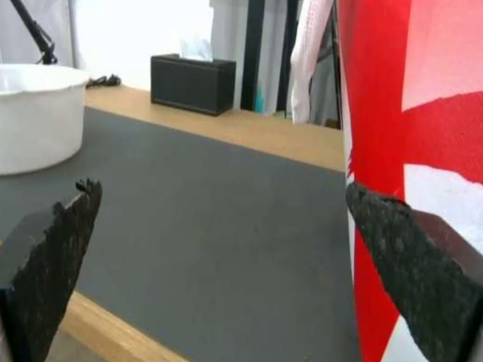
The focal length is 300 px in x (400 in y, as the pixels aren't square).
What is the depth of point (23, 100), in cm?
39.0
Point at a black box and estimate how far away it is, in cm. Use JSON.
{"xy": [195, 85], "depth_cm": 75.7}
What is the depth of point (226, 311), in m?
0.26
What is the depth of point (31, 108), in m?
0.40
